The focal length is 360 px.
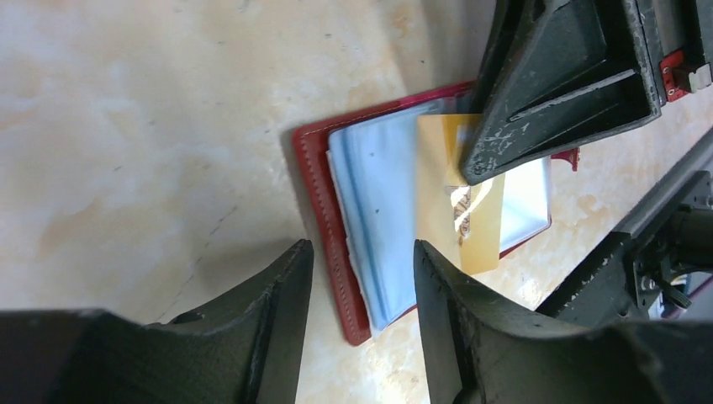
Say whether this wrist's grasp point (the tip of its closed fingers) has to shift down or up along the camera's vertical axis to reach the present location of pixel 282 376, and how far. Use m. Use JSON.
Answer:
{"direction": "down", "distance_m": 0.025}

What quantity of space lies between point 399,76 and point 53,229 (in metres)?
0.146

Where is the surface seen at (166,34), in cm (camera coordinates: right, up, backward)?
(-6.5, 5.6, -12.0)

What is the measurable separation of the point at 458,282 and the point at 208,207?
9.2 centimetres

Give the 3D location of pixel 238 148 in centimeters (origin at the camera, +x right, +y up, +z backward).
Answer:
(-4.7, 2.0, -13.6)

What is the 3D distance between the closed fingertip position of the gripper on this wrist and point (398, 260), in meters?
0.029

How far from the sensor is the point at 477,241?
0.196m

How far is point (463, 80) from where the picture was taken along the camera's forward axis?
0.196 m

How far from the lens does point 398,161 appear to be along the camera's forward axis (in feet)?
0.537

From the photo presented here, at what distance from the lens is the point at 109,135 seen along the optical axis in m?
0.114

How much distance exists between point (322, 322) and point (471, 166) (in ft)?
0.332

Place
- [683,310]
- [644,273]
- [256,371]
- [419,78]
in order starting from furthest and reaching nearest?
[683,310] > [644,273] > [419,78] > [256,371]

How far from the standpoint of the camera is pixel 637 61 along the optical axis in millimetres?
133

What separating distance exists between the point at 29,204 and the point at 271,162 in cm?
7.5

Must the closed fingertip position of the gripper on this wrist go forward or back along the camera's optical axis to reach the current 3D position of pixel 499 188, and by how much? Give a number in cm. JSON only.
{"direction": "forward", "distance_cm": 4.7}

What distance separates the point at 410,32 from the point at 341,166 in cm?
7.9

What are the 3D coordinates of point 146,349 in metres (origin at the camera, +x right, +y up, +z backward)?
(-0.024, -0.017, -0.041)

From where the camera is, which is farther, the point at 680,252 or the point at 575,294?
the point at 680,252

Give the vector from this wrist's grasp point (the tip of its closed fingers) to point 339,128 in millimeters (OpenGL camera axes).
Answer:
(-10, 50, 0)

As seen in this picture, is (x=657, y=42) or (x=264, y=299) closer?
(x=264, y=299)

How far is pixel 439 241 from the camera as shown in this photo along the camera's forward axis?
184 mm

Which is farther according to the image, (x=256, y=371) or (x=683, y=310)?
(x=683, y=310)

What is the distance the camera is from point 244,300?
86 millimetres

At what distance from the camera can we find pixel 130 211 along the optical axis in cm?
12.0

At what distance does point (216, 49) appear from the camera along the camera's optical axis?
5.06 inches

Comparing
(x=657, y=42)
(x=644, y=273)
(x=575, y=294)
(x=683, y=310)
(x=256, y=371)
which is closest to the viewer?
(x=256, y=371)

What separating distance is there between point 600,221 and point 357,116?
0.822 feet
